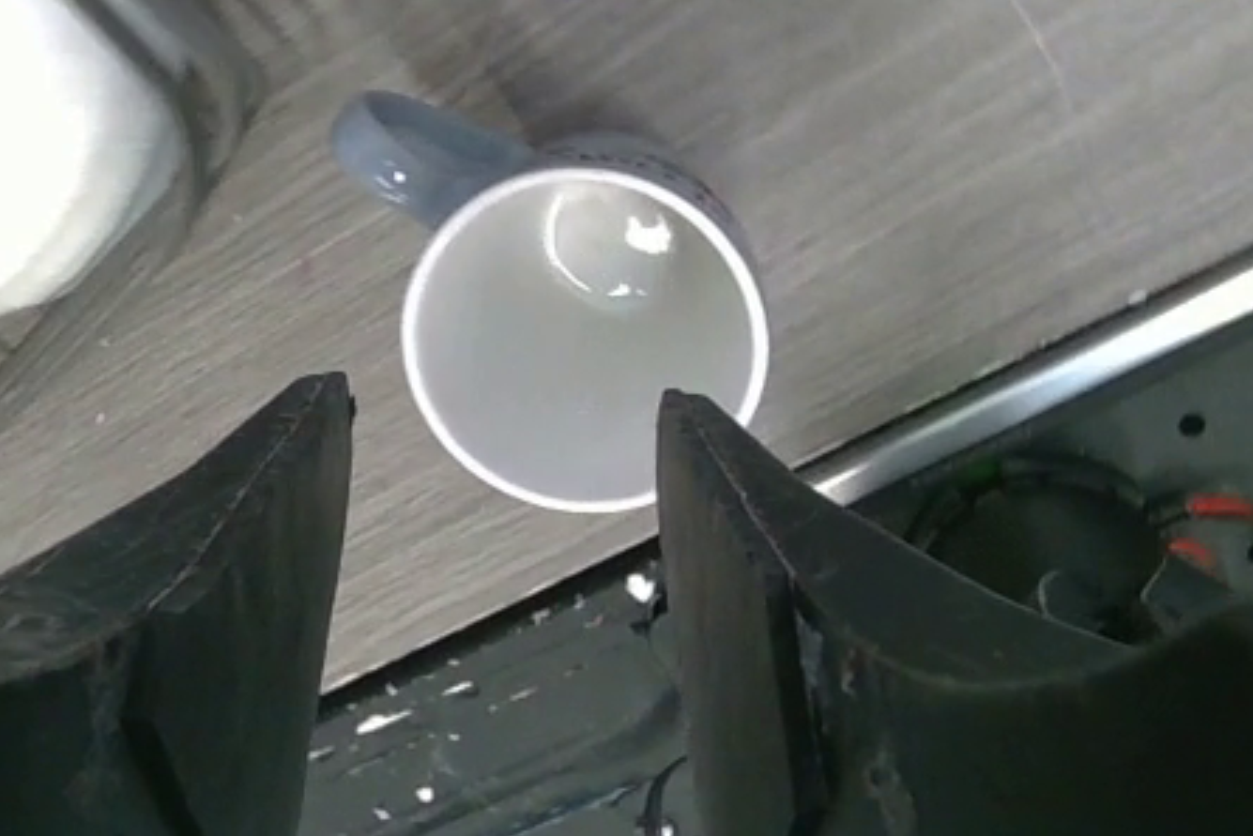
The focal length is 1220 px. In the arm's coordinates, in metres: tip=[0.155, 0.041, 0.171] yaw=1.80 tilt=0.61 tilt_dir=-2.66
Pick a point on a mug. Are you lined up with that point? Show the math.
Mug: at (587, 342)
Where the gripper would land if lowered vertically: (619, 163)
Error right in the image ~ -0.005 m
Error up in the image ~ -0.038 m
Image right, in the arm's axes = (cos(yaw), sin(yaw)) = (cos(1.80), sin(1.80)) = (-0.227, 0.974)
Image up, in the arm's axes = (-sin(yaw), cos(yaw)) = (-0.974, -0.227)
Move = error right * image right + error up * image up = -0.005 * (-0.227, 0.974) + (-0.038) * (-0.974, -0.227) = (0.038, 0.004) m
Target = tip + move = (0.155, 0.041) + (0.038, 0.004) = (0.193, 0.045) m
Length of the move = sqrt(0.038**2 + 0.004**2) = 0.038 m
Lined up (within 0.02 m)? 0.038 >= 0.02, so no
